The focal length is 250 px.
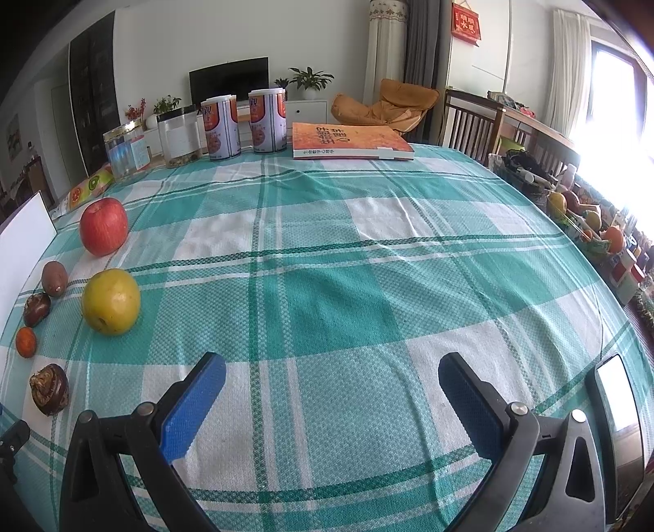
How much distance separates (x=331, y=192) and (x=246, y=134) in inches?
98.95

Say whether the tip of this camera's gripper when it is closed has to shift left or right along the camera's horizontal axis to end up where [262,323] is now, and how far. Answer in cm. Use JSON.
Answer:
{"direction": "left", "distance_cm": 4.5}

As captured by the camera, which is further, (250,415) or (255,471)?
(250,415)

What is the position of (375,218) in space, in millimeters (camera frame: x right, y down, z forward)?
(45, -63, 242)

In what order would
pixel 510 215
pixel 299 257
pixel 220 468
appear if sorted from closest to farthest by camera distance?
pixel 220 468, pixel 299 257, pixel 510 215

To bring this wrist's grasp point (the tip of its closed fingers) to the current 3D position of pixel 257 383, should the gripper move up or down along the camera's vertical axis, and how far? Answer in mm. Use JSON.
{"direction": "down", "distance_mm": 20}

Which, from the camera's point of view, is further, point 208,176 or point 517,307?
point 208,176

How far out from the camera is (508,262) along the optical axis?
0.21 metres

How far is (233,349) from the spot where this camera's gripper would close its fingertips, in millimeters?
61

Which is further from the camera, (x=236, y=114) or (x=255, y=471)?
(x=236, y=114)

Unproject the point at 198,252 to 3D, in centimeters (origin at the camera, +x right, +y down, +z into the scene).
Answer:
(-11.7, -2.6, 20.2)

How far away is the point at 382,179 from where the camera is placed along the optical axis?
0.32m

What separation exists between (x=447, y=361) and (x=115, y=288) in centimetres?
20.1

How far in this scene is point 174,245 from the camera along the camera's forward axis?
0.21 m

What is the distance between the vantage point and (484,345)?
0.474 feet

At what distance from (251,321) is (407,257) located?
0.13 meters

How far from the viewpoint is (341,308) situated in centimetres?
16.7

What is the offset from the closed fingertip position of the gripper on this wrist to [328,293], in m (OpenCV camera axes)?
(-0.003, -0.028, 0.046)

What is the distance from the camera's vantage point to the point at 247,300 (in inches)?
6.61

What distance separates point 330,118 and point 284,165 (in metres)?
2.46

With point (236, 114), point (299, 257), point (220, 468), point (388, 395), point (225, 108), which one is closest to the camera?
point (220, 468)

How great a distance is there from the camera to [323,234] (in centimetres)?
22.2

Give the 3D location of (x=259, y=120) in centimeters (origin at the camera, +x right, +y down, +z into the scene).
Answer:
(-12.0, -27.4, 35.4)

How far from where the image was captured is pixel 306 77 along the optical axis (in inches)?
76.76

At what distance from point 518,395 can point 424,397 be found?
69 millimetres

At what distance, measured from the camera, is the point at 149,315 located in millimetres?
155

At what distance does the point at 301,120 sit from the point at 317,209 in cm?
256.2
